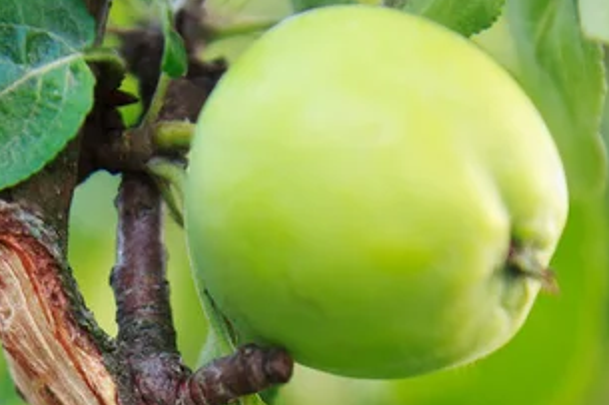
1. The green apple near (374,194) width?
5.8 cm
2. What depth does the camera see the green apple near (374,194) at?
33.4 cm
